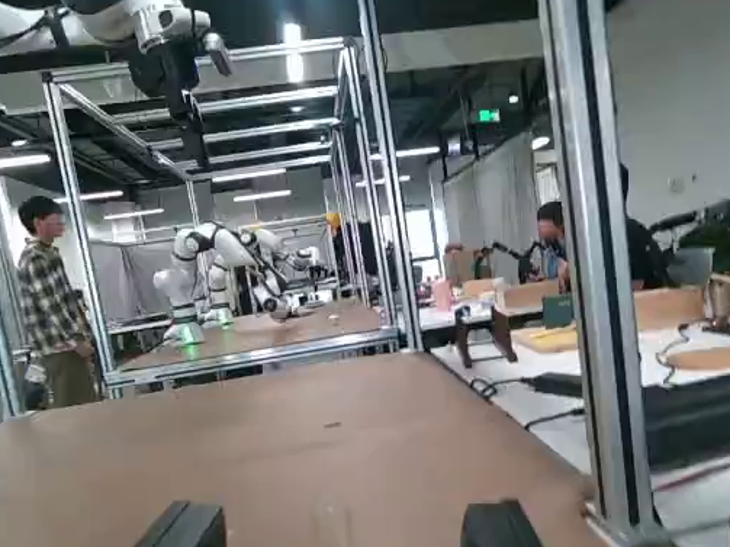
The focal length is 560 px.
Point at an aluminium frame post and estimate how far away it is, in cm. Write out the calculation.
Location: (573, 31)
Opposite edges: (571, 266), (627, 260)
Size in the image = √((627 − 571)² + (266 − 260)²) = 56 px
Real size ≈ 4.8 cm
Depth = focal length × real size / size in the image = 560 × 4.8 / 56 = 48.0 cm
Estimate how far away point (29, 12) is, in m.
0.953
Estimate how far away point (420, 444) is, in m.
0.852
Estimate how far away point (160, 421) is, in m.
1.271
